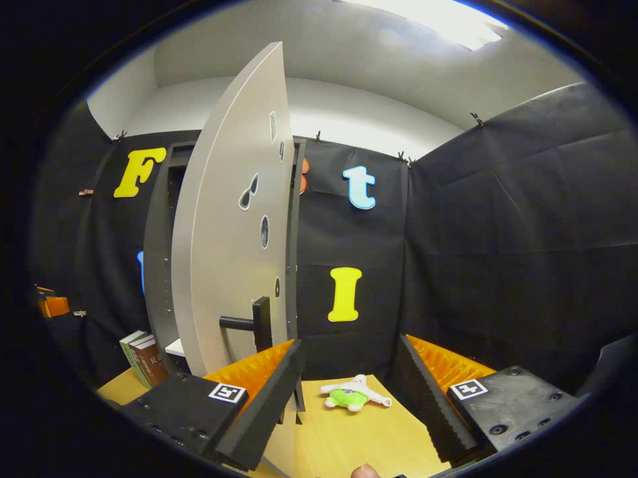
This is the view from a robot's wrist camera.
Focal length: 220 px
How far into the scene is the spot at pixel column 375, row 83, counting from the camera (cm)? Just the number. 140.2
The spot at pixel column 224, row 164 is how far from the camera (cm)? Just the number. 15.7
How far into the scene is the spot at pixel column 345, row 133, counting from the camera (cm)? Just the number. 123.3
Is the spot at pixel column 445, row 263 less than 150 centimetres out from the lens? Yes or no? yes
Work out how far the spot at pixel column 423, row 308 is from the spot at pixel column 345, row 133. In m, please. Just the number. 1.288
